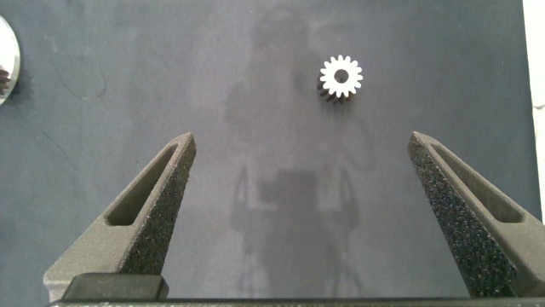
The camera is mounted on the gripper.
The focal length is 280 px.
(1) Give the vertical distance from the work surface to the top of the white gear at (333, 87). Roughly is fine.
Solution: It reaches 3 centimeters.
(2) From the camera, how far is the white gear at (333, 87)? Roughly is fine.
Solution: About 27 centimeters.
